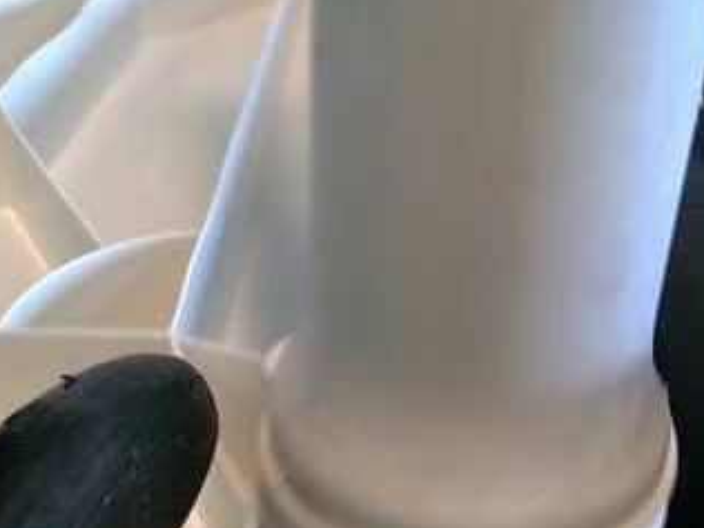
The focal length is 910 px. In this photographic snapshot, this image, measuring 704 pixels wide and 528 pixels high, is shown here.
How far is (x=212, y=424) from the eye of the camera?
0.281 ft

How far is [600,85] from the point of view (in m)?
0.07

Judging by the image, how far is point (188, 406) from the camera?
85 millimetres

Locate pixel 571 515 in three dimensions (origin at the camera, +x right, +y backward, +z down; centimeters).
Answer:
(2.2, -8.7, 2.5)

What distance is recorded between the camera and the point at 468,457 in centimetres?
8.5

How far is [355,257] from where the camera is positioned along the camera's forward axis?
83 millimetres

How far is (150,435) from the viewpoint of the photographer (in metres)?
0.08

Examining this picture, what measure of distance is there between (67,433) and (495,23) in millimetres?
48

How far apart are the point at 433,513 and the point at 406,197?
0.03m

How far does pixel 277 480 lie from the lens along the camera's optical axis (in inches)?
3.78

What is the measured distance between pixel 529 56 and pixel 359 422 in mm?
38

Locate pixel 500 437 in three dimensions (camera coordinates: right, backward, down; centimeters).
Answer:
(1.4, -8.5, 1.7)

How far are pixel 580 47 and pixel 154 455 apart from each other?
50 millimetres

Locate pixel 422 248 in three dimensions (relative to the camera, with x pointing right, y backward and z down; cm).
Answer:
(0.6, -7.9, -0.1)

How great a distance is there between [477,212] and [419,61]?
0.044 feet

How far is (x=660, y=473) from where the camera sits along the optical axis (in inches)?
3.77

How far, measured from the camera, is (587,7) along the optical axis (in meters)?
0.07
